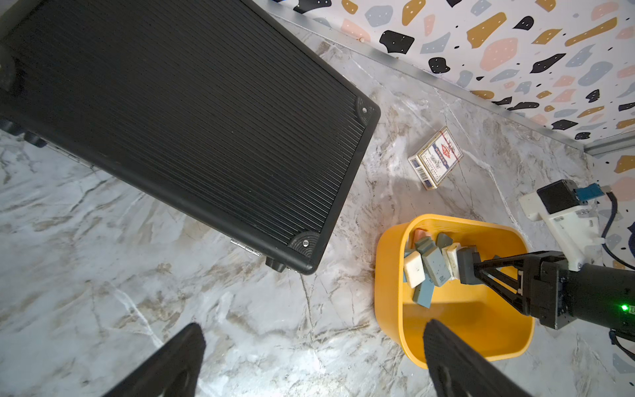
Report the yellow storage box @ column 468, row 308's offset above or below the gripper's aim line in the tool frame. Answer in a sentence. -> Move 8.2 inches down.
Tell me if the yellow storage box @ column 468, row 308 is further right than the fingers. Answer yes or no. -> yes
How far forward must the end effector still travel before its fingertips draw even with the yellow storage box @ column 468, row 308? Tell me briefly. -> Estimated 7.4 inches.
